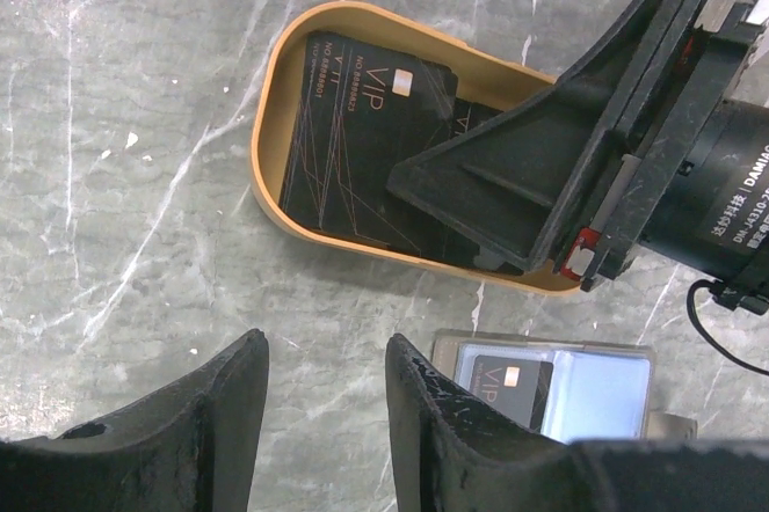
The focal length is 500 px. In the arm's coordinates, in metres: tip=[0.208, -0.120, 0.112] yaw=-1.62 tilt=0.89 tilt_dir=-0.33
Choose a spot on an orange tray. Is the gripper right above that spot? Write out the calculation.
Orange tray: pixel (497, 83)
Where the gripper would land: (266, 305)
Offset right in the image ≈ 0.107 m
Offset up in the image ≈ 0.110 m
Image right, in the arm's axes = (cos(yaw), sin(yaw)) = (cos(-1.62), sin(-1.62)) = (-0.049, -0.999)
Image up, in the arm's axes = (-sin(yaw), cos(yaw)) = (0.999, -0.049)
Move = offset right × image right + offset up × image up = 0.107 × (-0.049, -0.999) + 0.110 × (0.999, -0.049) = (0.105, -0.112) m
Goal = tip + move = (0.208, -0.120) + (0.105, -0.112) = (0.313, -0.232) m
Length of the move = √(0.105² + (-0.112)²) = 0.154 m
Lined up (within 0.02 m)? 0.154 ≥ 0.02, so no
